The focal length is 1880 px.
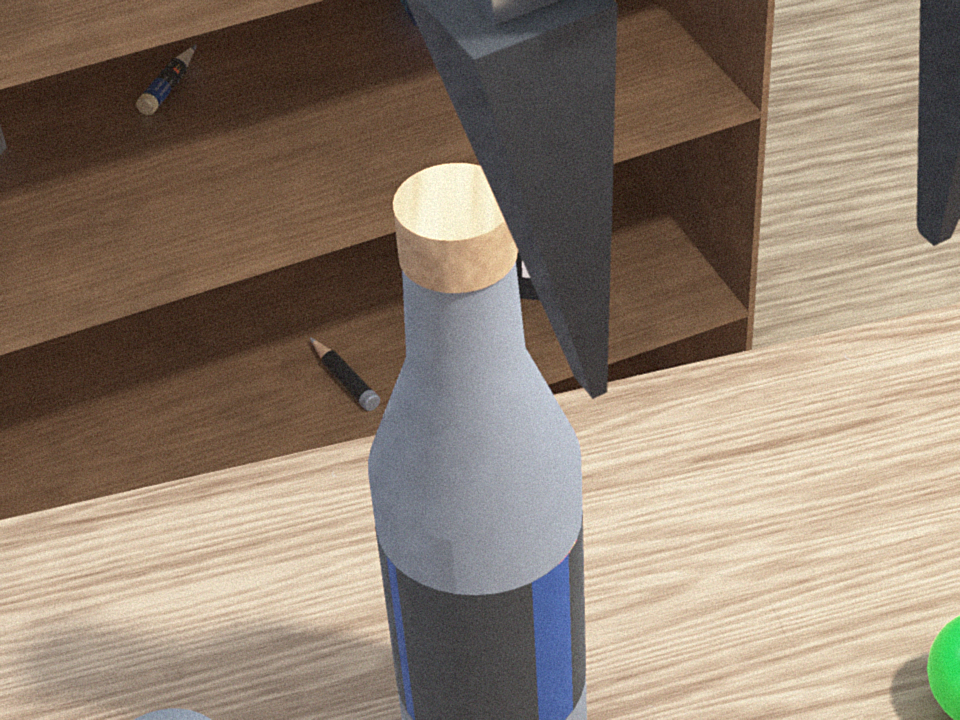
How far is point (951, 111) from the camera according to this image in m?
0.322

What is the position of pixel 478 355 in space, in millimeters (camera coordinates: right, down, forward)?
(0, -1, 479)

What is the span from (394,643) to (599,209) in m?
0.303

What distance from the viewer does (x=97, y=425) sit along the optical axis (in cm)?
149.4

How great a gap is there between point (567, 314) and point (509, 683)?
269 mm

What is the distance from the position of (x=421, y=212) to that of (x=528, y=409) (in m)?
0.068

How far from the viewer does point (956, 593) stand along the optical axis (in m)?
0.658

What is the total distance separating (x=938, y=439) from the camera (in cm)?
71.2

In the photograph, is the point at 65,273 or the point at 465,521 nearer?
the point at 465,521

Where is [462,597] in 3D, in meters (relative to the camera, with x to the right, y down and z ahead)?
(-0.005, 0.066, 0.523)

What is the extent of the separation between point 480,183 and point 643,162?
121.2 cm

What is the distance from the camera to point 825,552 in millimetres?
675

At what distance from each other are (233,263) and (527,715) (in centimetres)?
79.2

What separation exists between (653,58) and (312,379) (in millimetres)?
372

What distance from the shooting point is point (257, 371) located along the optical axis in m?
1.529

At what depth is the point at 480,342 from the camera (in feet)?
1.564

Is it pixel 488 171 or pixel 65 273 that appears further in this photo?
pixel 65 273

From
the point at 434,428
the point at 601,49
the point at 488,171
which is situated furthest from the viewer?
the point at 434,428

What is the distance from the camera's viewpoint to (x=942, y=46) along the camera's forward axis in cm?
31.7

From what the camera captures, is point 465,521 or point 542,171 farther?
point 465,521

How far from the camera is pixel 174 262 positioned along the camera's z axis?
51.92 inches

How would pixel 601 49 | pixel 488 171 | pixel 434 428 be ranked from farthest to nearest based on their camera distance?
1. pixel 434 428
2. pixel 488 171
3. pixel 601 49

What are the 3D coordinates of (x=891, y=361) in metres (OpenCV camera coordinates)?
(0.162, 0.001, 0.743)
